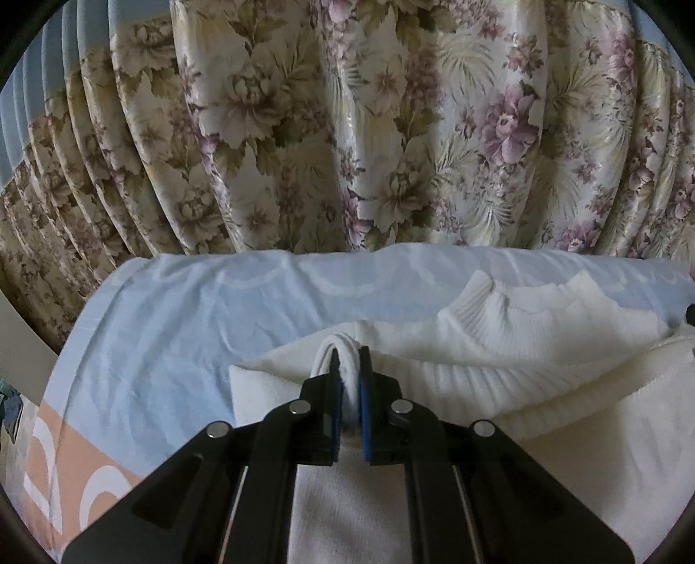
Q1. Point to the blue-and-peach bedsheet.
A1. 173,329

